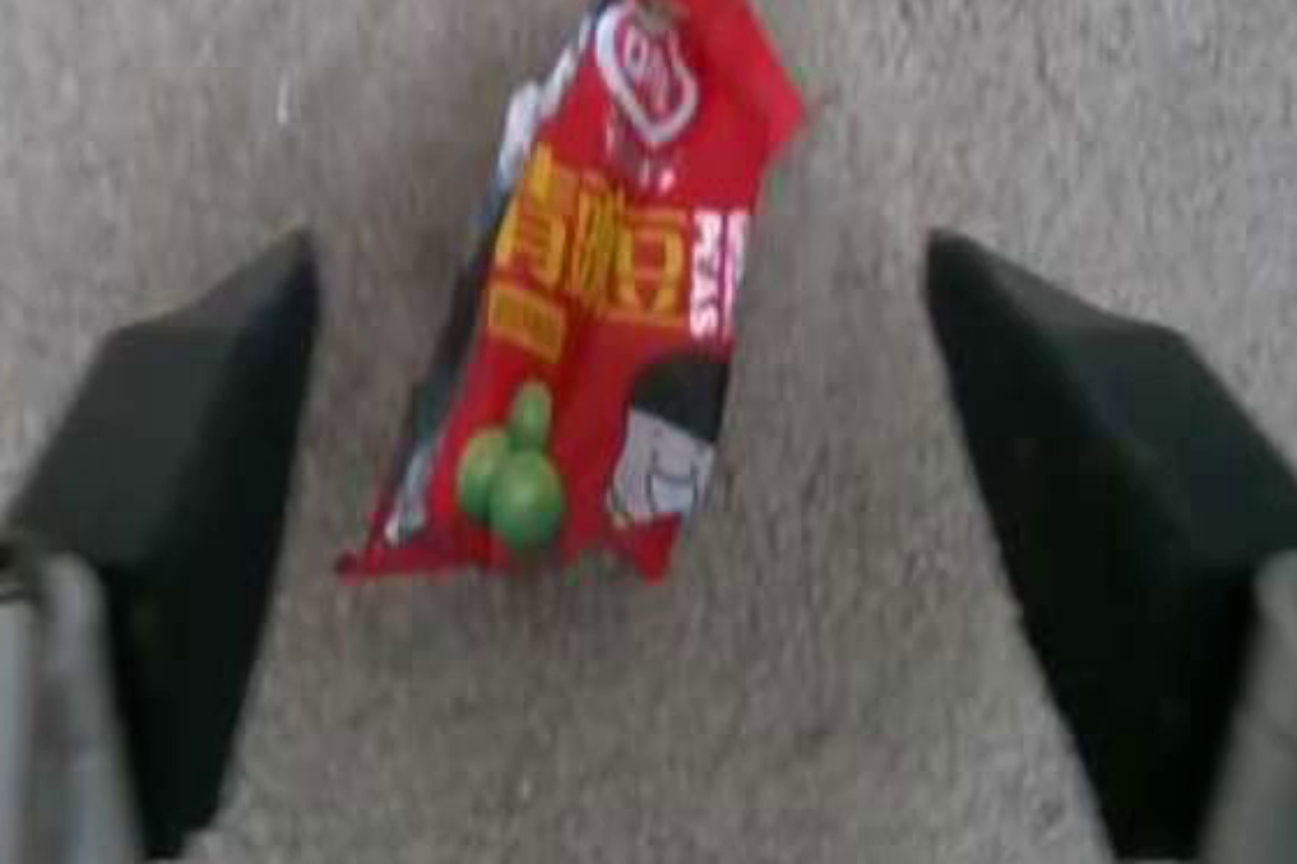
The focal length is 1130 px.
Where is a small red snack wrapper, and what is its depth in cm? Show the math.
Pixel: (566, 415)
Endpoints: (472, 244), (733, 341)
Size in the image = sqrt((733 - 472)^2 + (341 - 244)^2) = 278 px
Actual size ≈ 3.4 cm
Depth = focal length * actual size / size in the image = 1130 * 3.4 / 278 = 13.8 cm
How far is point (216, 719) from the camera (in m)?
0.09
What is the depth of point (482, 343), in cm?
13.4
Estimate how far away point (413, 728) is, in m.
0.15
